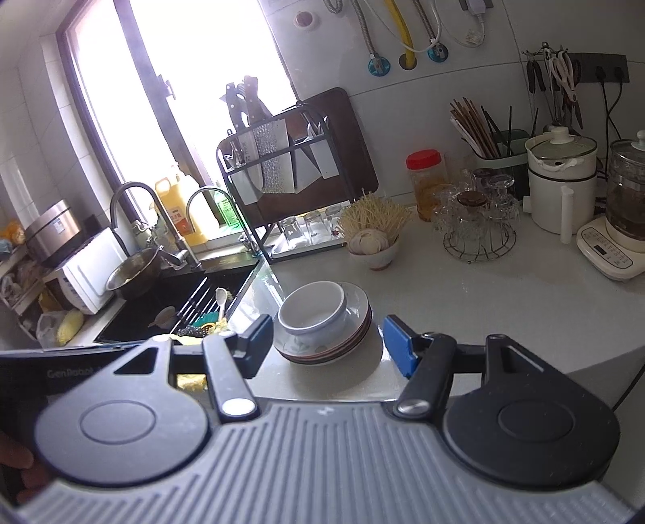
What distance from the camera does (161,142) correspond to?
1046 mm

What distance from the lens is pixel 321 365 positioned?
0.478m

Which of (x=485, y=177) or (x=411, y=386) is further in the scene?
(x=485, y=177)

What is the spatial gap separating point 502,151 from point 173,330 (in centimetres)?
103.1

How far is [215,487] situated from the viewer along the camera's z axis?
33 millimetres

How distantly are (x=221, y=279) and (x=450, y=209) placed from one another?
74.8 centimetres

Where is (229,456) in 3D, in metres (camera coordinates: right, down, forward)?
(-0.017, 0.036, 0.041)

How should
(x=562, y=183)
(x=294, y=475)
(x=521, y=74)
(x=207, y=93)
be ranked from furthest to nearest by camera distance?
1. (x=207, y=93)
2. (x=521, y=74)
3. (x=562, y=183)
4. (x=294, y=475)

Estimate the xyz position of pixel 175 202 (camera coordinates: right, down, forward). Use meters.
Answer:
(-0.565, -0.167, 1.006)

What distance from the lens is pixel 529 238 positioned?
538 millimetres

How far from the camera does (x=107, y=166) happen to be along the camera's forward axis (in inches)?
45.72

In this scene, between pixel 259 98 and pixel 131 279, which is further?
pixel 131 279

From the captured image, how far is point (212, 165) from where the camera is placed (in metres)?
1.078

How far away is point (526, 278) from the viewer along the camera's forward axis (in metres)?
0.459

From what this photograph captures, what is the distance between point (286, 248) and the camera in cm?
86.0

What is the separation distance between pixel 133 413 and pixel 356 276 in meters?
0.625

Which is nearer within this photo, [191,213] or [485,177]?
[485,177]

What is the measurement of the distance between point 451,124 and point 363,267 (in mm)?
439

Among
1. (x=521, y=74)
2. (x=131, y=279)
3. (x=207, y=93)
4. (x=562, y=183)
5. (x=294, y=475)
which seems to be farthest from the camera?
(x=131, y=279)

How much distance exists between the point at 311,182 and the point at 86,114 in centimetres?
129.1

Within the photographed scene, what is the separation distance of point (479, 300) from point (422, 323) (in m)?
0.110

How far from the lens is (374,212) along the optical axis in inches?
25.50

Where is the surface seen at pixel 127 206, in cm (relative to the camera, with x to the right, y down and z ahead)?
(-101.6, -21.0, 126.9)
